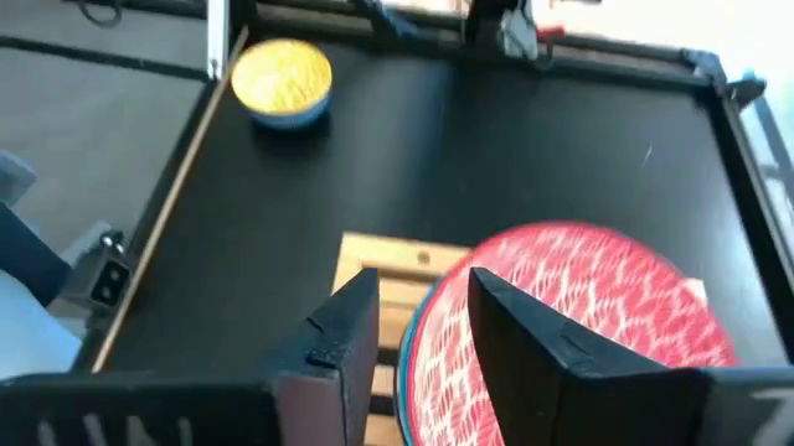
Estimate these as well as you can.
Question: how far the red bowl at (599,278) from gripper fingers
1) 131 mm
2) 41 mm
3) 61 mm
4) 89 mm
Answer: 4

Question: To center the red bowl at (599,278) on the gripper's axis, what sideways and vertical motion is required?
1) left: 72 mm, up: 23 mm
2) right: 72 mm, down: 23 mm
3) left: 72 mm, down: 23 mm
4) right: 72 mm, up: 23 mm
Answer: 2

